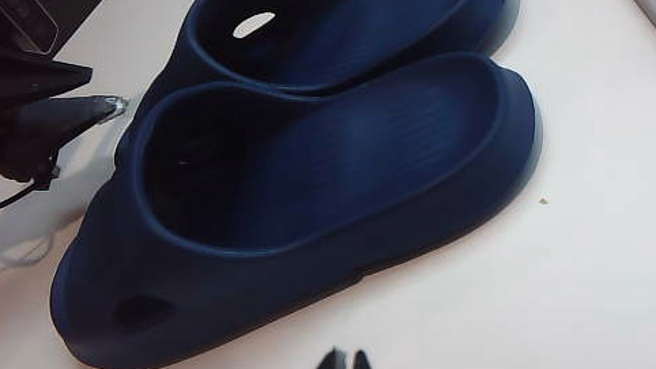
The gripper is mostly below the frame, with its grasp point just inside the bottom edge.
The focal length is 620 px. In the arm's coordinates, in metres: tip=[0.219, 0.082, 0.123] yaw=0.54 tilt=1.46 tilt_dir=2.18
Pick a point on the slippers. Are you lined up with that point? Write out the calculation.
Slippers: pixel (304, 154)
Going straight down, the gripper lands: below the picture
Offset right in the picture ≈ -0.094 m
Offset up in the picture ≈ 0.167 m
Picture right, in the arm's axes = (cos(yaw), sin(yaw)) = (cos(0.54), sin(0.54)) = (0.858, 0.514)
Picture up, in the arm's axes = (-sin(yaw), cos(yaw)) = (-0.514, 0.858)
Move = offset right · picture right + offset up · picture up = -0.094 · (0.858, 0.514) + 0.167 · (-0.514, 0.858) = (-0.166, 0.095) m
New position = tip + move = (0.219, 0.082) + (-0.166, 0.095) = (0.053, 0.177) m
Distance to move = √((-0.166)² + 0.095²) = 0.191 m
Lined up (within 0.02 m)? 0.191 ≥ 0.02, so no
